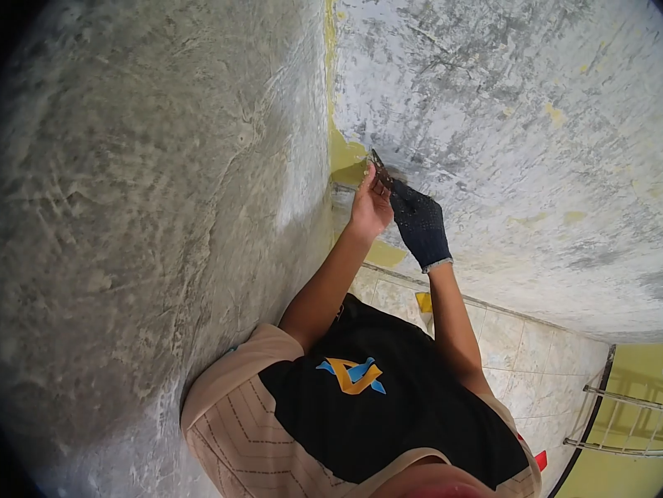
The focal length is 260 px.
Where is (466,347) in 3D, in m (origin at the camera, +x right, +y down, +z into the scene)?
(0.234, 0.173, 0.376)

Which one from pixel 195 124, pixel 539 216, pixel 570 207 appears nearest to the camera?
pixel 195 124

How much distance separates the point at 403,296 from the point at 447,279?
3.741ft

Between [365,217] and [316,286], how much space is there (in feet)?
0.517

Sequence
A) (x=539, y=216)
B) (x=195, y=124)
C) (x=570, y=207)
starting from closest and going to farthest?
(x=195, y=124) → (x=570, y=207) → (x=539, y=216)

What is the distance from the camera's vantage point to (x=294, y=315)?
17.82 inches

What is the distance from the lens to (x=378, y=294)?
1.462 meters

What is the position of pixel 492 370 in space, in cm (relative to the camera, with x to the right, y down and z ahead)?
(108.0, 83.3, 132.7)

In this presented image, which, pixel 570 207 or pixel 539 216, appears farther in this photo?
pixel 539 216

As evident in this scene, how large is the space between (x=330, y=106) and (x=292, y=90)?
16.7 cm

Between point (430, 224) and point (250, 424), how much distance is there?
35.3 centimetres

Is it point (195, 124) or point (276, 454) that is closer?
point (195, 124)

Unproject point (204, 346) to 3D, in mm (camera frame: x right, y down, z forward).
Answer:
(-118, 88, 200)

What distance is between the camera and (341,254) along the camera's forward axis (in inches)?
18.78

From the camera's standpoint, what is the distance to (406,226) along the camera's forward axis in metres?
0.387

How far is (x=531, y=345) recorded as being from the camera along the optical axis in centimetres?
134.3

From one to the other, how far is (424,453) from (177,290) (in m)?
0.222

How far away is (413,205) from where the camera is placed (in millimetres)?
393

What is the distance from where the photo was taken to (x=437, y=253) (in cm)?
36.8

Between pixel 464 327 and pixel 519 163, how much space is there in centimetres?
29.3

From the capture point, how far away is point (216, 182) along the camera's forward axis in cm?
15.7

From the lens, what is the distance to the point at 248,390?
0.182 m
